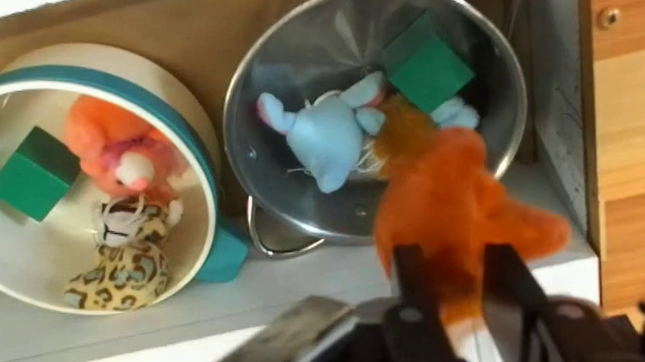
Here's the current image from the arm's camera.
Which is nearer to the camera, would you say: the surface at (524, 313) or the surface at (509, 169)?
Options: the surface at (509, 169) | the surface at (524, 313)
the surface at (524, 313)
Looking at this photo, is the surface at (3, 45) or the surface at (31, 68) farther from where the picture was taken?
Options: the surface at (31, 68) | the surface at (3, 45)
the surface at (3, 45)
How far away from the viewer does the surface at (418, 274) sit?
Options: 7 cm | 14 cm
14 cm
